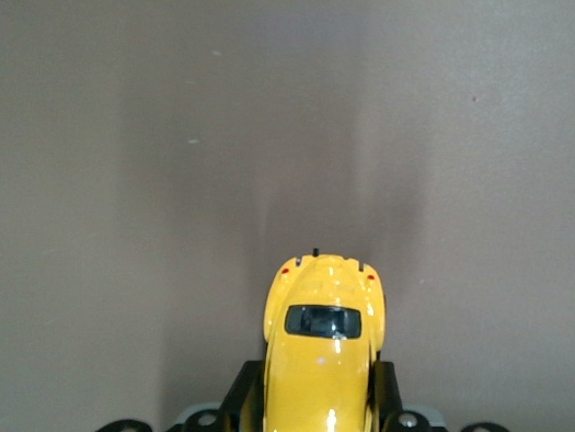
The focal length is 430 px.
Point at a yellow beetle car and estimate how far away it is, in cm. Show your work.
Location: (325, 304)
Edges: (265, 370), (368, 377)
Span in the image = sqrt((368 - 265)**2 + (377 - 370)**2) = 103 px
Actual span ~ 3.5 cm
Depth = focal length * actual span / span in the image = 430 * 3.5 / 103 = 14.6 cm
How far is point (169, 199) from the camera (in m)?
0.199
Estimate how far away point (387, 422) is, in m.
0.116
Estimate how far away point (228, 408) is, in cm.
12.4
